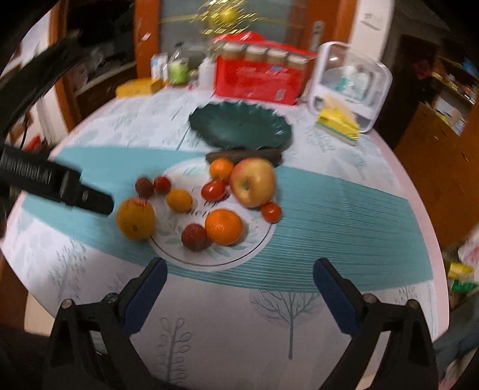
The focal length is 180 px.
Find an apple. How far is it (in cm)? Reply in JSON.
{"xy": [253, 176], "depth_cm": 22.2}
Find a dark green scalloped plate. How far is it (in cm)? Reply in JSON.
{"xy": [227, 125], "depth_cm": 40.1}
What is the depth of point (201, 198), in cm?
27.0
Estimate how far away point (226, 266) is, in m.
0.21
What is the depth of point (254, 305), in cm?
18.6
